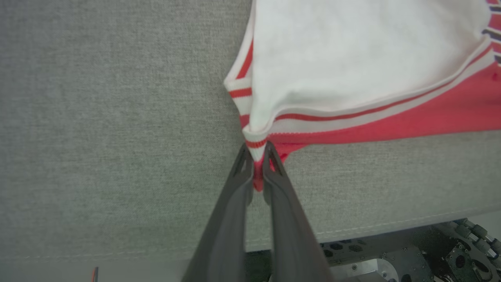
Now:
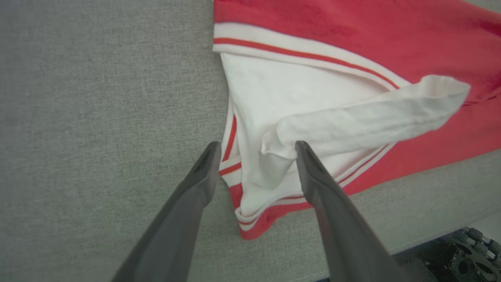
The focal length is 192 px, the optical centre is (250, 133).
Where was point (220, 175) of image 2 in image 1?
[231, 99]
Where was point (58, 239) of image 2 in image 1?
[35, 147]
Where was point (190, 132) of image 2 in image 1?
[200, 40]
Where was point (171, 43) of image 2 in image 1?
out of view
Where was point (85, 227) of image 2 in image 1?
[67, 137]
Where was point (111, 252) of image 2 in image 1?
[95, 170]
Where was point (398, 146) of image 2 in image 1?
[448, 99]
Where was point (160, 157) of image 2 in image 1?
[161, 66]
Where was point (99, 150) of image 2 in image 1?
[90, 49]
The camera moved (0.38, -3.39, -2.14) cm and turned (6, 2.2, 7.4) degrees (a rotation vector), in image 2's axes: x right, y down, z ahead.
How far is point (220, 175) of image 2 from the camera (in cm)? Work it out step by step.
Same point in image 1: (231, 99)
Lens distortion: small
With the camera's turn undone = (231, 99) rotated by (-6, -2.2, -7.4) degrees = (221, 122)
Shift in y = 122 - 175 = -53 px
Pixels from centre = 122 - 133 = -11 px
Depth = (focal length * move down - pixels from centre * move ahead) / shift = (192 * (-3.39) - (-11) * (-2.14)) / (-53) = (-650.88 - 23.54) / (-53) = -674.42 / (-53) = 12.7 cm
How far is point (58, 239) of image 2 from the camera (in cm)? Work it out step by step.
Same point in image 1: (35, 147)
Lens distortion: too large to triangulate
Depth by eye ≈ 11.2 cm
